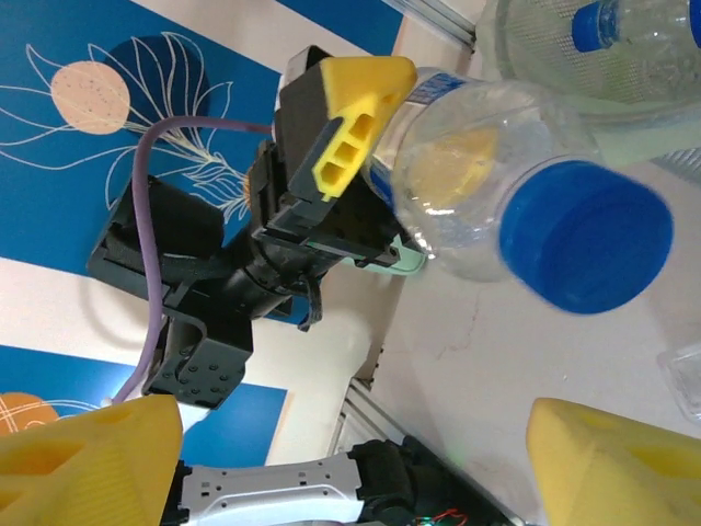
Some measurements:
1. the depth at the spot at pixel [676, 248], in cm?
41.1 centimeters
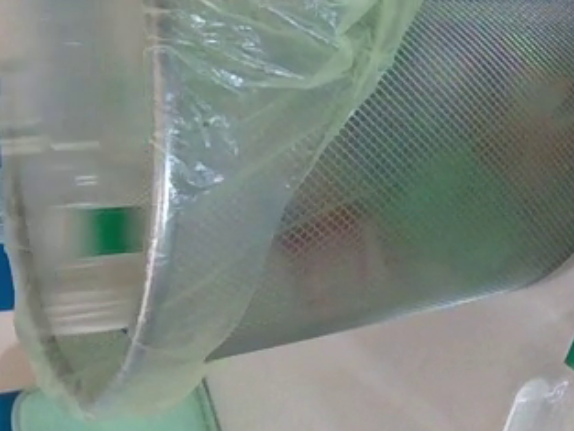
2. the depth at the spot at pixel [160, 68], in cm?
22.0 centimeters
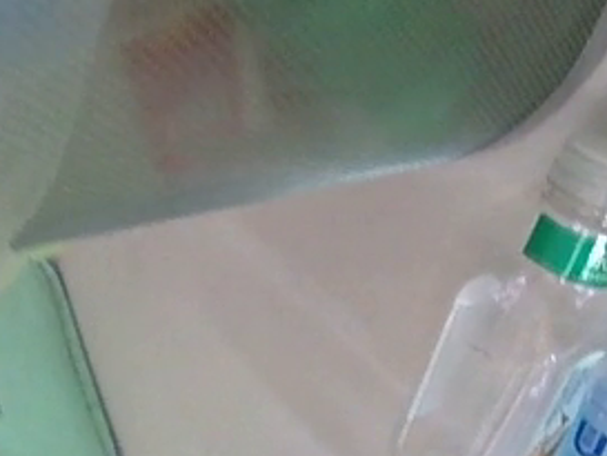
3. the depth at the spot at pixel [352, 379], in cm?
50.6 centimeters
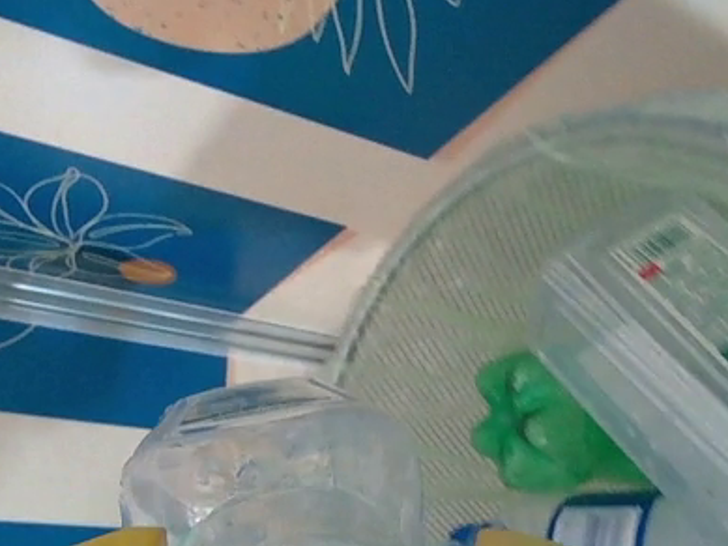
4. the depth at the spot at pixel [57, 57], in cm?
47.0 centimeters
